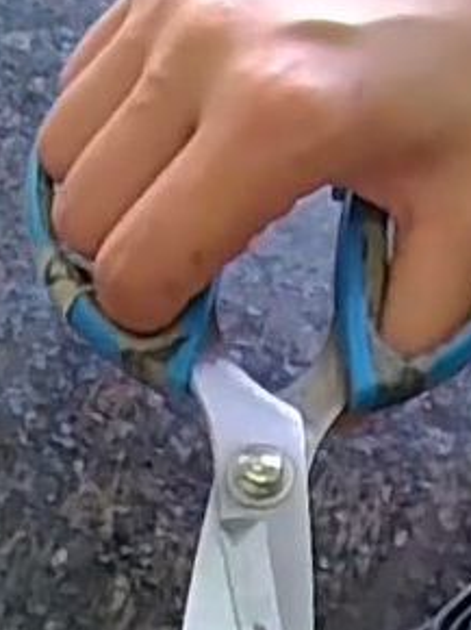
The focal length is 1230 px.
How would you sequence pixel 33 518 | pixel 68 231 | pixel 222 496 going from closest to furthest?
pixel 222 496, pixel 68 231, pixel 33 518

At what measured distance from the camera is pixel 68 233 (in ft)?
0.891

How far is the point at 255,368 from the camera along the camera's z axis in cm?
33.5

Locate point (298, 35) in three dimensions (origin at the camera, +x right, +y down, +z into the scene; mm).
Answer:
(13, -57, 249)

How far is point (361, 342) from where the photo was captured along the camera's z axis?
10.22 inches

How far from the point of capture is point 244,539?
0.237 metres

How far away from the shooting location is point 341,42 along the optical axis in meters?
0.251

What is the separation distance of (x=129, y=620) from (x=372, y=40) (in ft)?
0.465

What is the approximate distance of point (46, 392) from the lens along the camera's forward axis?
0.320 meters

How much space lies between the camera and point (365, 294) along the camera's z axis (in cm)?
26.7

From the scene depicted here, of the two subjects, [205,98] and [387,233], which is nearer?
[205,98]

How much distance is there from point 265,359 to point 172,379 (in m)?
0.081

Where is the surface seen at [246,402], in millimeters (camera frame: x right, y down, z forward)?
(2, 18, 253)

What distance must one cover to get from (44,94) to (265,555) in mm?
196

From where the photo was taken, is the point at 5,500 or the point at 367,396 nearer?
the point at 367,396

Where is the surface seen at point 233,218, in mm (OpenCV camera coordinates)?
(0, -19, 248)

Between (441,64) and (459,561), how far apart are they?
123 millimetres

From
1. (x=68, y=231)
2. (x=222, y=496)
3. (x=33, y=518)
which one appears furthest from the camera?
(x=33, y=518)

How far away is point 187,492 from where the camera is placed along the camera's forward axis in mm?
308

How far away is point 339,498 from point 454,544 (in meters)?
0.030

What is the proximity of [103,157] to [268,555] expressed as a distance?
9.1cm

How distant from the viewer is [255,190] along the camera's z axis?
24.6 centimetres

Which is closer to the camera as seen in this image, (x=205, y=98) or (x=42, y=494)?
(x=205, y=98)
